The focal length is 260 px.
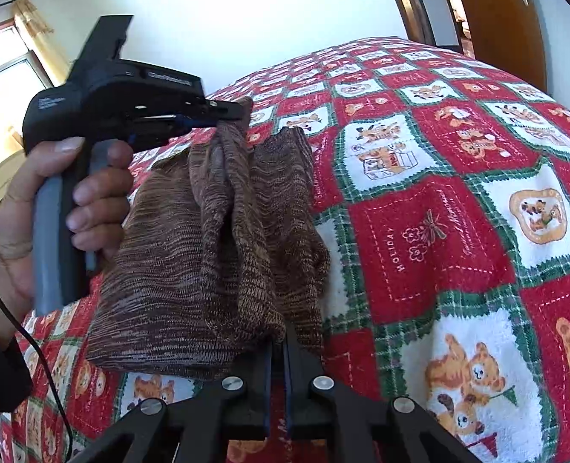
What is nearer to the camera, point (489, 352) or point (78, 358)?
point (489, 352)

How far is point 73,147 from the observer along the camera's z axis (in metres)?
0.11

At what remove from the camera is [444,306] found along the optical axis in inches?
3.93

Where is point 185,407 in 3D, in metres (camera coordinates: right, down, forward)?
(-0.030, 0.053, 0.062)

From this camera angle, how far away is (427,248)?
0.438ft

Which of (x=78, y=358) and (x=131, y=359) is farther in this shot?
(x=78, y=358)

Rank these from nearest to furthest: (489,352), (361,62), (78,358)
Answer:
(489,352) < (78,358) < (361,62)

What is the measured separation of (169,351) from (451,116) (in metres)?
0.33

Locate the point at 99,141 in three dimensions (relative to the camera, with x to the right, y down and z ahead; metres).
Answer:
(-0.122, -0.065, 0.136)

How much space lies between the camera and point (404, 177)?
0.19m

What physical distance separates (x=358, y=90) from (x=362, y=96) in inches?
1.43

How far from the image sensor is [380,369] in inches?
4.02

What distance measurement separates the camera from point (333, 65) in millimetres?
585

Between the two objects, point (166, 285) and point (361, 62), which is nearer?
point (166, 285)

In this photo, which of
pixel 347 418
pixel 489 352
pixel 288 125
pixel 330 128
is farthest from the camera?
pixel 288 125

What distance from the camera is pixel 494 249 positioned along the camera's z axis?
4.43 inches

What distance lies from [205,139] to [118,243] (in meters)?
0.37

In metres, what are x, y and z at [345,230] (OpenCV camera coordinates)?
(0.040, -0.001, 0.172)

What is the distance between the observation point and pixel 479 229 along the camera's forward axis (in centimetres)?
12.6

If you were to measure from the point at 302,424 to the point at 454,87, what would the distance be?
41.9cm

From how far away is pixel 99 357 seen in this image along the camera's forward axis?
0.463 ft

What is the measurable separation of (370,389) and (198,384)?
9.6cm
